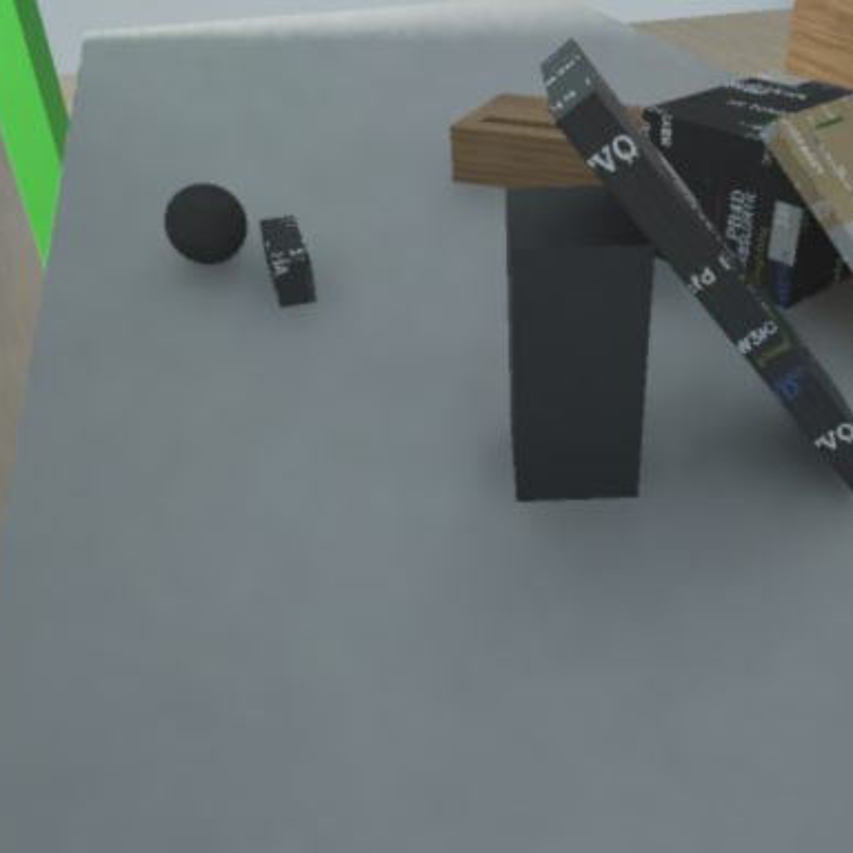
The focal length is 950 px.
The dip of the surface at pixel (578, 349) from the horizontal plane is 90°.
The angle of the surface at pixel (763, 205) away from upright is 0°.
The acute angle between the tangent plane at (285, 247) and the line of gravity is 90°.
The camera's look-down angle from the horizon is 34°.
